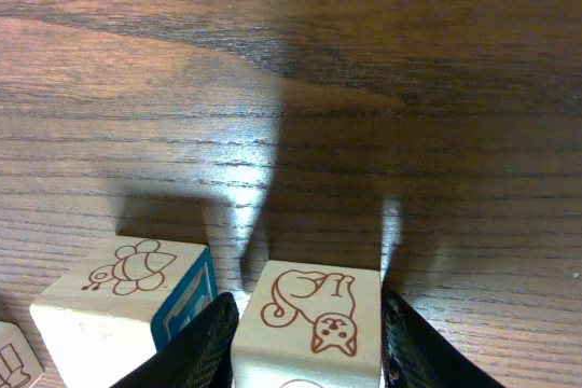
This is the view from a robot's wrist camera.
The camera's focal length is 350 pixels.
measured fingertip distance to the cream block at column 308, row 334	2.2 centimeters
